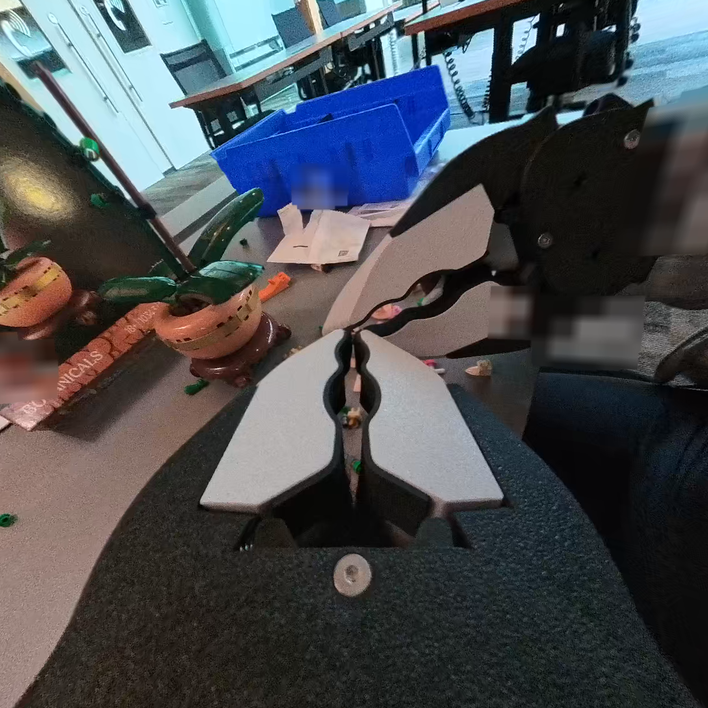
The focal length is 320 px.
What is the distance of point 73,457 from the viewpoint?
26.7 cm

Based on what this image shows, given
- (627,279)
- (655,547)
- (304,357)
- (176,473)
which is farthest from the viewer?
(655,547)

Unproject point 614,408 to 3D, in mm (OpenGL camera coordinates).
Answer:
(234, -49, -286)

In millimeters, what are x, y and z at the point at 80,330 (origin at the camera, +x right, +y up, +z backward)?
(-236, 20, -273)

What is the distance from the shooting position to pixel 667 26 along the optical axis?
2.76 meters

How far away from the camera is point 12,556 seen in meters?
0.22

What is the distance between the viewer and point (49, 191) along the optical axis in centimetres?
26.9

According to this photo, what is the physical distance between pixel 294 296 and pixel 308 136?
0.675 ft

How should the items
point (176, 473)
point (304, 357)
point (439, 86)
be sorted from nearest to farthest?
point (176, 473) → point (304, 357) → point (439, 86)

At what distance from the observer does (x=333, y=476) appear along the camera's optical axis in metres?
0.07

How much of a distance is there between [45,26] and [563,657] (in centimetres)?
555.7

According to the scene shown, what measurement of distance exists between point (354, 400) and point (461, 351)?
0.10 metres

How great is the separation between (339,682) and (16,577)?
29.6 cm

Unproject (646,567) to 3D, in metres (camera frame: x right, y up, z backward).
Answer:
(0.195, -0.142, -0.212)

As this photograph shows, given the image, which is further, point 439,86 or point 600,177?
point 439,86

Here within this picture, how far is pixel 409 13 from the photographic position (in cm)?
335.9

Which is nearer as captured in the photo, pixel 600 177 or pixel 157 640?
pixel 157 640

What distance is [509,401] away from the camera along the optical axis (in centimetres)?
19.8

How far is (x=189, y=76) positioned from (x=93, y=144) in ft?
10.98

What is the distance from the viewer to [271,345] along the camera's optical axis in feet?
0.88

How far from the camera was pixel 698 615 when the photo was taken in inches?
7.04

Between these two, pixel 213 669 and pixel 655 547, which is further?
pixel 655 547

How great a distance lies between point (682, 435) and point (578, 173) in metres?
0.25
